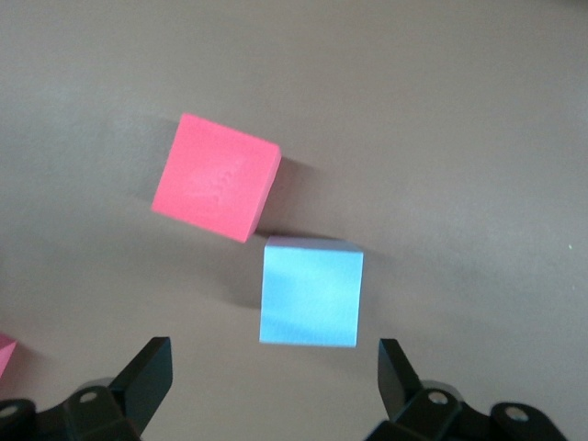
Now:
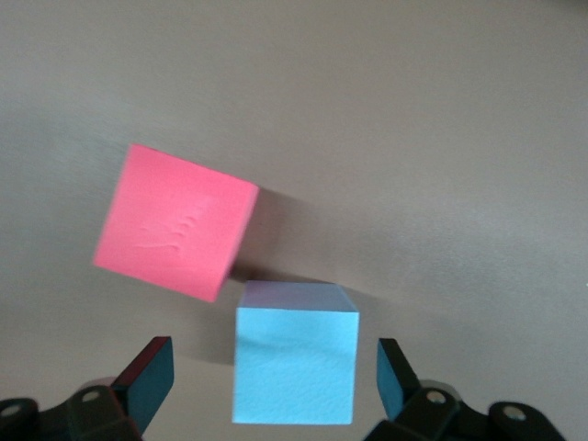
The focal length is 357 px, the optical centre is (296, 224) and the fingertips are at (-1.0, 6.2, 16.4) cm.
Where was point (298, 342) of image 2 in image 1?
[313, 277]
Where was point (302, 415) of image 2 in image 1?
[316, 337]
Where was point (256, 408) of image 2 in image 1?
[278, 330]
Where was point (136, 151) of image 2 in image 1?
[186, 119]
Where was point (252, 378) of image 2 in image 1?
[275, 305]
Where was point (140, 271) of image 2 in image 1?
[187, 215]
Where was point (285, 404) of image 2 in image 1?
[301, 328]
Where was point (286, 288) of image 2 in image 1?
[303, 240]
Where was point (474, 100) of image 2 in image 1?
[470, 84]
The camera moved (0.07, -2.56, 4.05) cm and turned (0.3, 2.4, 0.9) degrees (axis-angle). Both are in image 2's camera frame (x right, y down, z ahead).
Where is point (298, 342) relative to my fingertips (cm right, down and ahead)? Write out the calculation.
In image 1: (313, 277)
Lens distortion: small
Without the rotation = (313, 277) rotated by (-0.3, -2.4, -0.9) degrees = (299, 279)
Disparity in y = 279 - 342 = -63 px
Pixels from centre = 279 - 224 = 55 px
Depth = (focal length * move down - pixels from centre * move ahead) / disparity = (357 * (-2.56) - 55 * 4.05) / (-63) = (-913.92 - 222.75) / (-63) = -1136.67 / (-63) = 18.0 cm
Right of the camera = (x - centre x) * depth / focal length = (298 - 296) * 18.0 / 357 = 0.1 cm
Down from the camera = (y - centre y) * depth / focal length = (342 - 224) * 18.0 / 357 = 5.9 cm
From the fingertips = (right, down, depth) - fingertips = (0.1, 5.9, 18.0) - (-1.0, 6.2, 16.4) = (1.1, -0.3, 1.6) cm
Between the fingers? no
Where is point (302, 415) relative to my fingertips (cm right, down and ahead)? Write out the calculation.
In image 1: (316, 337)
Lens distortion: small
Without the rotation = (316, 337) rotated by (-0.3, -2.4, -0.9) degrees = (303, 339)
Disparity in y = 339 - 415 = -76 px
Pixels from centre = 339 - 224 = 115 px
Depth = (focal length * move down - pixels from centre * move ahead) / disparity = (357 * (-2.56) - 115 * 4.05) / (-76) = (-913.92 - 465.75) / (-76) = -1379.67 / (-76) = 18.2 cm
Right of the camera = (x - centre x) * depth / focal length = (302 - 296) * 18.2 / 357 = 0.3 cm
Down from the camera = (y - centre y) * depth / focal length = (415 - 224) * 18.2 / 357 = 9.7 cm
From the fingertips = (right, down, depth) - fingertips = (0.3, 9.7, 18.2) - (-1.0, 6.2, 16.4) = (1.3, 3.5, 1.8) cm
Between the fingers? no
